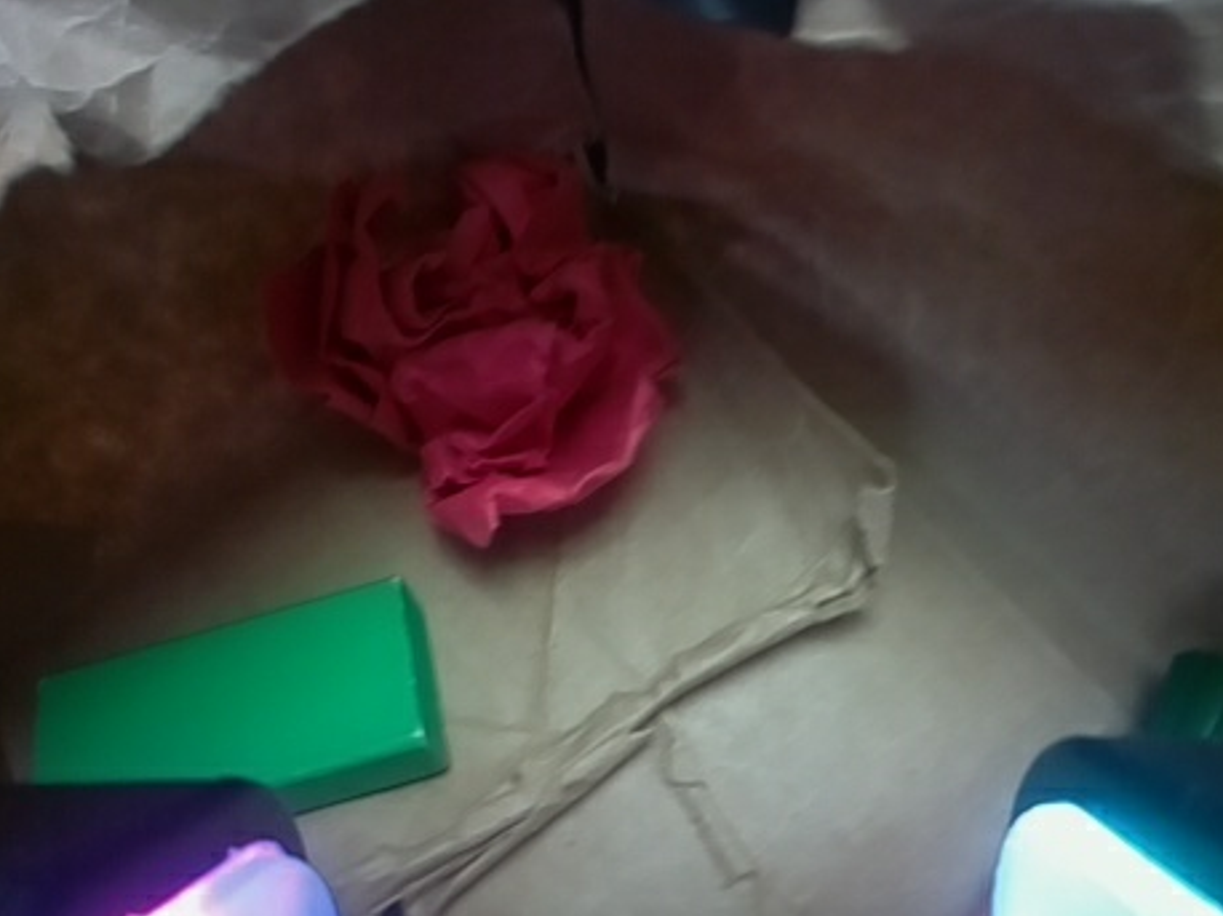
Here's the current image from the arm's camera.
1. Given that the red paper at 495,343 won't move, must the green block at 305,698 go left or right to reach it?
Right.
2. Does the red paper at 495,343 have a width smaller than 100 millimetres? Write 1 for yes and 0 for no.
1
3. Image-space vertical direction needed to move the green block at 305,698 onto the red paper at 495,343: up or down?
Up.
